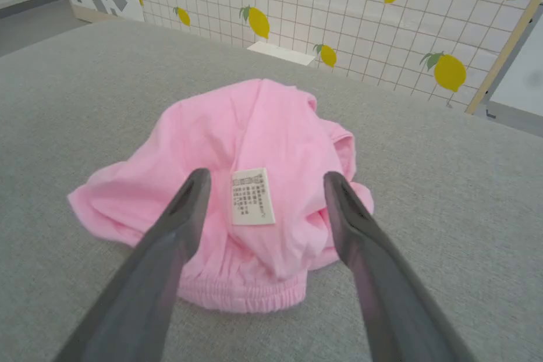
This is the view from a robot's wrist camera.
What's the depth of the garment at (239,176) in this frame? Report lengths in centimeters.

About 14.8 cm.

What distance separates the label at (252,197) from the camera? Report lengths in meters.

About 0.143 m.

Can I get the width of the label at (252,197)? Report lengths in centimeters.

About 2.0 cm.

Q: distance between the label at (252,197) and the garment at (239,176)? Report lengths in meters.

About 0.013 m.

